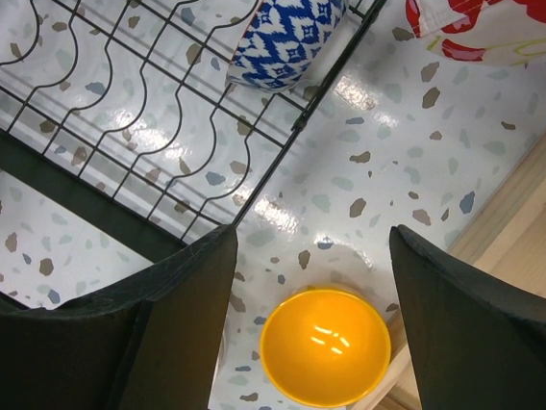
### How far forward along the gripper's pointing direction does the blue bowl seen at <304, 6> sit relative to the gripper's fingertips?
0.137 m.

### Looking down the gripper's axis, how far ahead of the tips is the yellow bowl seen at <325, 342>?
0.032 m.

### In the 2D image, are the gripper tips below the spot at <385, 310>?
No.

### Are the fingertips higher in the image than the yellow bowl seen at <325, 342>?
Yes.

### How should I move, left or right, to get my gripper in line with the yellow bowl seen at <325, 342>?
Right.

